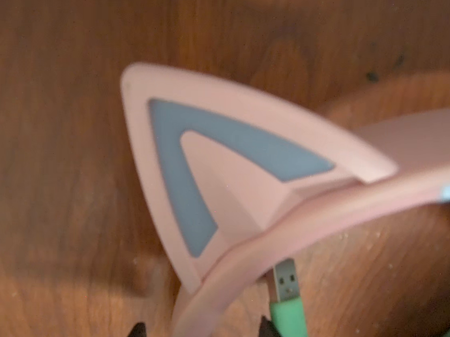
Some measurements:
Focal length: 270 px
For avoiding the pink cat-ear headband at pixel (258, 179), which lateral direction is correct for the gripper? Left.
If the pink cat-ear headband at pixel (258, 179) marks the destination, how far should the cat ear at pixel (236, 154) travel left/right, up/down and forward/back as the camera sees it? 5 millimetres right / 5 millimetres down / 0 millimetres forward.
